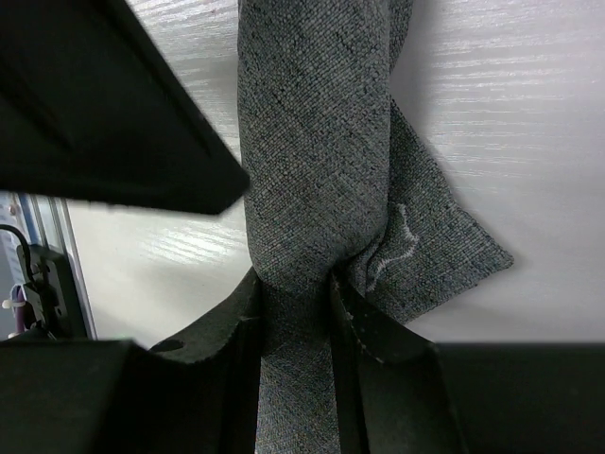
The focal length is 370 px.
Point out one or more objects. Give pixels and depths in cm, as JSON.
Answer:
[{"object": "napkin", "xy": [312, 142], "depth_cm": 11.7}]

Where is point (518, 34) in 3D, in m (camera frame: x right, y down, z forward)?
(0.058, -0.052, 0.098)

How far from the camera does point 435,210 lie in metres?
0.122

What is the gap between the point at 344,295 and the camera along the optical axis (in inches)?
4.56

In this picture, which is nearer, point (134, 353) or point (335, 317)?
point (134, 353)

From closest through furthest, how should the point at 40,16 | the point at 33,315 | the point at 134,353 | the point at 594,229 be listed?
the point at 134,353 < the point at 40,16 < the point at 594,229 < the point at 33,315

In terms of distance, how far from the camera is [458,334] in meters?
0.131

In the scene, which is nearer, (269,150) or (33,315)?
(269,150)

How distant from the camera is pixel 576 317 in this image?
0.109 metres

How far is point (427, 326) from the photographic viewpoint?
5.40 inches

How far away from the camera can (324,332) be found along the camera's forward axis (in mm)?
133

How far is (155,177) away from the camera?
0.235 feet

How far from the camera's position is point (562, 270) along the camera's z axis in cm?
10.8

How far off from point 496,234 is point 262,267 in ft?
0.248

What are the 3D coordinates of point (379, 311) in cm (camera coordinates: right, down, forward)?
(2.2, 2.3, 10.3)

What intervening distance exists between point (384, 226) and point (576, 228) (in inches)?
2.15

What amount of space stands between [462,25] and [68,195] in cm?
10.9
